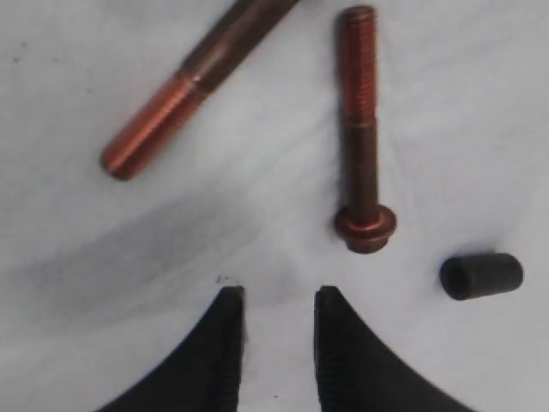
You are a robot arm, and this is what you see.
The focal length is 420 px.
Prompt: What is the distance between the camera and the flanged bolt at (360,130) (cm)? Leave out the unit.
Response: 11.7

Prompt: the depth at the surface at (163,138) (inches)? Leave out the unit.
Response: 3.7

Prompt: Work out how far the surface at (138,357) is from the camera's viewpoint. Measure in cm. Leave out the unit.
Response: 14.2

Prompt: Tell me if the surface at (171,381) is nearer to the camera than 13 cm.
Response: Yep.

